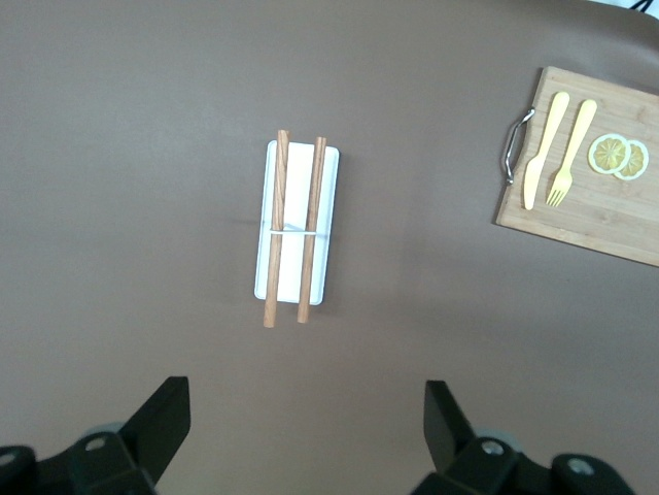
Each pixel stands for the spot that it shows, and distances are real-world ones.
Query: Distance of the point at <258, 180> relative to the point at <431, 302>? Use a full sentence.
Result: The segment joining the point at <431, 302> and the point at <258, 180> has a length of 33.1 centimeters.
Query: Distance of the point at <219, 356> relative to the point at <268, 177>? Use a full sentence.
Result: The segment joining the point at <268, 177> and the point at <219, 356> has a length of 29.5 centimeters.
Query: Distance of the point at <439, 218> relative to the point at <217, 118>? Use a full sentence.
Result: The segment joining the point at <217, 118> and the point at <439, 218> has a length of 36.7 centimeters.
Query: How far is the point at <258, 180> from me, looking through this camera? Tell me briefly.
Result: The depth of the point at <258, 180> is 60.4 centimeters.
